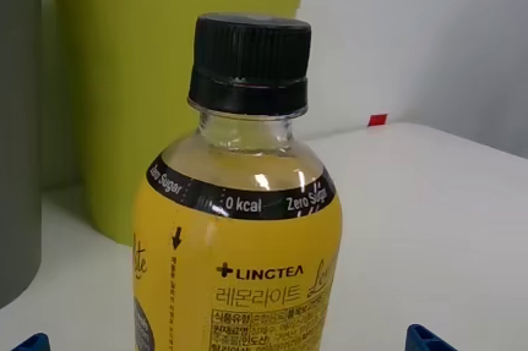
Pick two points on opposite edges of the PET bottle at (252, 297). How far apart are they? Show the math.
True size: about 5.7 cm
Edges: (134, 297), (328, 297)
Size in the image = 328 - 134 = 194 px
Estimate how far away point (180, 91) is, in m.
0.33
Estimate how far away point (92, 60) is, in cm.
33.5
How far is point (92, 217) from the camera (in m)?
0.43
